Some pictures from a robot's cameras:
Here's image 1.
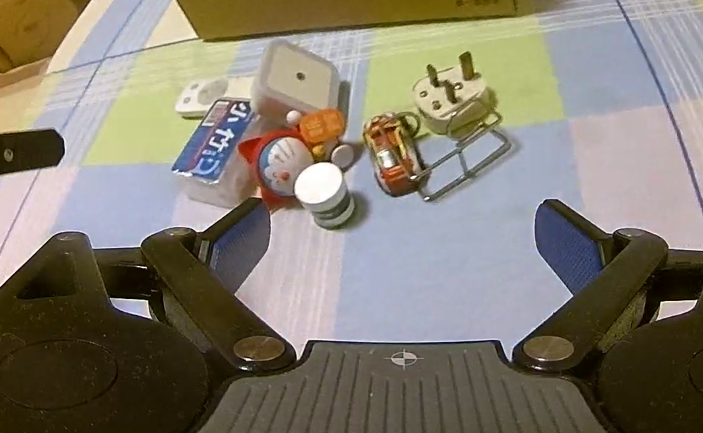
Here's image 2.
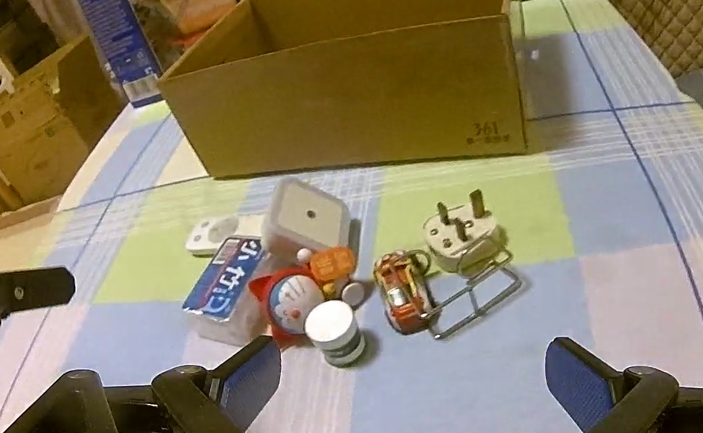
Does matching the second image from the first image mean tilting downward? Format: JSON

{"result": "no"}

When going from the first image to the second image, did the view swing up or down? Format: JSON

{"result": "up"}

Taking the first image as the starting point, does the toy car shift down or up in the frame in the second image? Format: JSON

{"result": "down"}

